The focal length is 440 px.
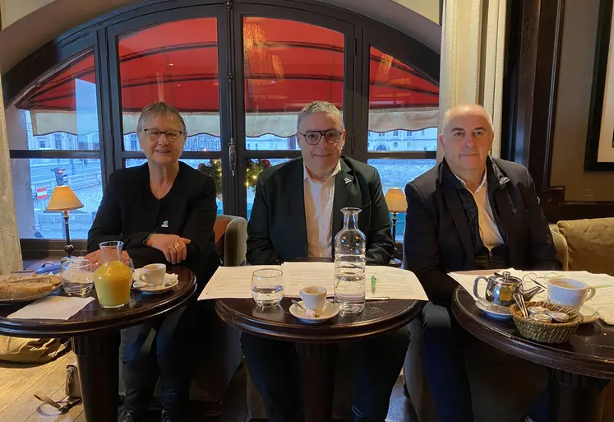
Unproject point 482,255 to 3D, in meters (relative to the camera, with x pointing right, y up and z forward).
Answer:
(0.68, -0.17, 1.73)

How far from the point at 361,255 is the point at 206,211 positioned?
0.85m

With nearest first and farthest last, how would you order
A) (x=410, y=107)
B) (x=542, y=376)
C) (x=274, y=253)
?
(x=542, y=376) → (x=274, y=253) → (x=410, y=107)

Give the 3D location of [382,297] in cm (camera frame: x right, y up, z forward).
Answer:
(23, -26, 133)

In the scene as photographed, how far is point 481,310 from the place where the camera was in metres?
1.22

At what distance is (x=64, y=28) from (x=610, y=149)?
4087 millimetres

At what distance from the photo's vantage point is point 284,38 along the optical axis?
372 cm

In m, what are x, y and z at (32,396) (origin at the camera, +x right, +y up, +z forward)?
(-1.26, -0.85, 2.03)

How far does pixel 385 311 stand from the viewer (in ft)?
4.04

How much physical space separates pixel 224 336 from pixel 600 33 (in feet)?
8.03

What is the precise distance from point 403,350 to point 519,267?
601 mm

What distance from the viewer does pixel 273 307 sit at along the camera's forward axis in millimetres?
1236

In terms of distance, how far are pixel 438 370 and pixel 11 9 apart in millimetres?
3734

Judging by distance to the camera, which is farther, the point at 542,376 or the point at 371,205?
the point at 371,205

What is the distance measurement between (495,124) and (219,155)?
220 cm

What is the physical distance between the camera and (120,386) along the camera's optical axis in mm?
1918

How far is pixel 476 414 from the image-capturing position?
5.09 ft

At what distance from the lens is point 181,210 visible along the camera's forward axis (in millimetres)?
1918

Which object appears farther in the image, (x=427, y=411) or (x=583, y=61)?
(x=583, y=61)

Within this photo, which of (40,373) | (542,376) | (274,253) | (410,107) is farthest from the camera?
(410,107)

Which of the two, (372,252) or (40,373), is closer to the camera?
(372,252)

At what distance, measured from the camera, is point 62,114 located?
3.96m

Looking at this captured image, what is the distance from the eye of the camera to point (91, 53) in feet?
12.5
